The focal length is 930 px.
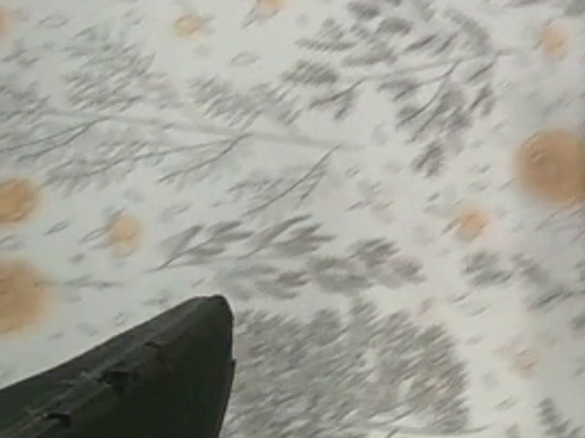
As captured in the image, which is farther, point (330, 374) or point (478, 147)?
point (478, 147)

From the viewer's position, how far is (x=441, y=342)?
0.39 metres

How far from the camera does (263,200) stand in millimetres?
406

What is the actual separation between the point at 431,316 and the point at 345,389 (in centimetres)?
4.8

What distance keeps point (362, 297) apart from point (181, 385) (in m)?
0.27

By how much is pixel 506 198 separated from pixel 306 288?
0.327 feet

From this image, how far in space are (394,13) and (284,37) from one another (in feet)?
0.18

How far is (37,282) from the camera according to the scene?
0.39 metres

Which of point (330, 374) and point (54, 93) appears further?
point (54, 93)

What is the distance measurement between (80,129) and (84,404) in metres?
0.32

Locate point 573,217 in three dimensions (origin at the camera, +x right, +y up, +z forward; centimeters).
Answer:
(12.9, 0.0, 41.4)

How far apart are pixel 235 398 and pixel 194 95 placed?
0.433 feet

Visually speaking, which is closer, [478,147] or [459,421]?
[459,421]

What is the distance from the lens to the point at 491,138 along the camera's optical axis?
1.391 ft

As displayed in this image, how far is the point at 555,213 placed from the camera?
413 mm

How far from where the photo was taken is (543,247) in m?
0.41

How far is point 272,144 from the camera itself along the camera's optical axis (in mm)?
415

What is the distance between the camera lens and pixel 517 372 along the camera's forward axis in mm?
387

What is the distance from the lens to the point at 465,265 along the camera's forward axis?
0.40m

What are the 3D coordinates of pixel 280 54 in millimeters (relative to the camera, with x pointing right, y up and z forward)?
(-4, 74, 430)

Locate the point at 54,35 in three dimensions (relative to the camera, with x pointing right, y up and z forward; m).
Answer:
(-0.097, 0.078, 0.424)
